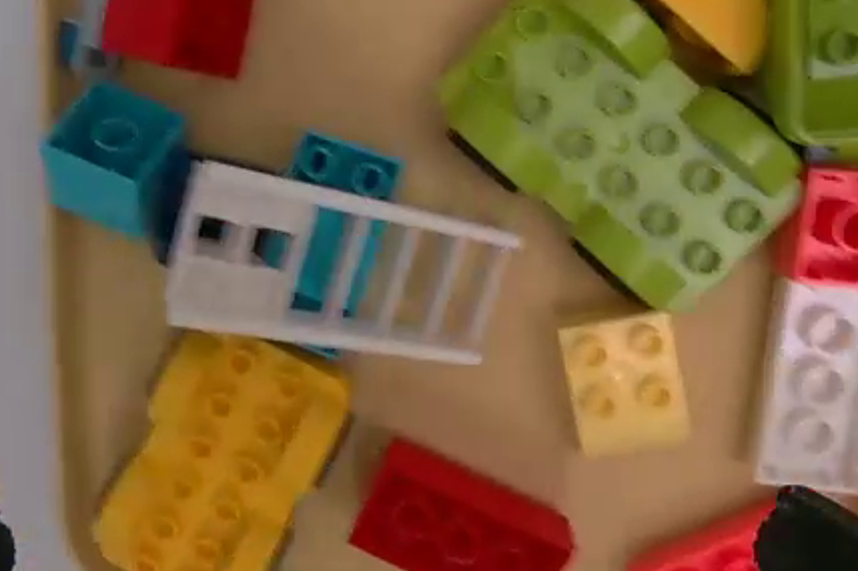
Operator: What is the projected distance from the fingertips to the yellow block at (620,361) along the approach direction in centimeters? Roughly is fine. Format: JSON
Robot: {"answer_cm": 13}
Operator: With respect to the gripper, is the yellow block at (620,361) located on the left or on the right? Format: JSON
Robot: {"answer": "right"}
